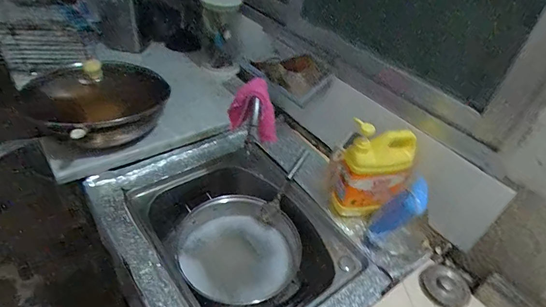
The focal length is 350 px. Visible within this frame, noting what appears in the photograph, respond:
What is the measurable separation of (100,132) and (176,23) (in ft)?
1.60

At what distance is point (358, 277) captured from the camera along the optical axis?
28.92 inches

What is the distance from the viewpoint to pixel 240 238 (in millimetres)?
916

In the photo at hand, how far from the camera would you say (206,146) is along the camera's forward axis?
96.8 centimetres

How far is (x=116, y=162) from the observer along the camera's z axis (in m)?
0.83

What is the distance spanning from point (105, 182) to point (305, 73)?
0.57 metres

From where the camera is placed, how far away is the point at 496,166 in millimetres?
676

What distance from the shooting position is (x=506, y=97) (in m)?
0.65

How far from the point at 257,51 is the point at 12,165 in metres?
0.69

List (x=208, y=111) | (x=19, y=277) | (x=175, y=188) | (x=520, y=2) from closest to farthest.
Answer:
(x=520, y=2), (x=19, y=277), (x=175, y=188), (x=208, y=111)

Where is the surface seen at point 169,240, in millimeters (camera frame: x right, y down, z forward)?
(-255, 215, 873)

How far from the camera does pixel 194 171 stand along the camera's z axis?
36.72 inches

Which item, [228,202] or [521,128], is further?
[228,202]

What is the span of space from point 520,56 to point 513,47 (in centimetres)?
2.1

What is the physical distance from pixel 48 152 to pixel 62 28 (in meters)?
0.55

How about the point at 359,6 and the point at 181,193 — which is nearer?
the point at 359,6

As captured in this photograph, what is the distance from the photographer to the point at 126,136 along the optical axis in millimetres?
778

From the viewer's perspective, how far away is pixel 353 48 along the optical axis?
0.88 meters

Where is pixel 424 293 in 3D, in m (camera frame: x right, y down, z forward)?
(0.276, 0.256, 0.646)

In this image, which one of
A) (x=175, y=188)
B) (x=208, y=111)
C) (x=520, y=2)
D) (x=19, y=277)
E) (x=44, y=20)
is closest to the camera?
(x=520, y=2)

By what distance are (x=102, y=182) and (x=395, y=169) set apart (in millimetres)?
669

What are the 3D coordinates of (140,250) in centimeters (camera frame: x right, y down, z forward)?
(-27.0, 19.8, 72.5)

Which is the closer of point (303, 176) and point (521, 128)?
point (521, 128)
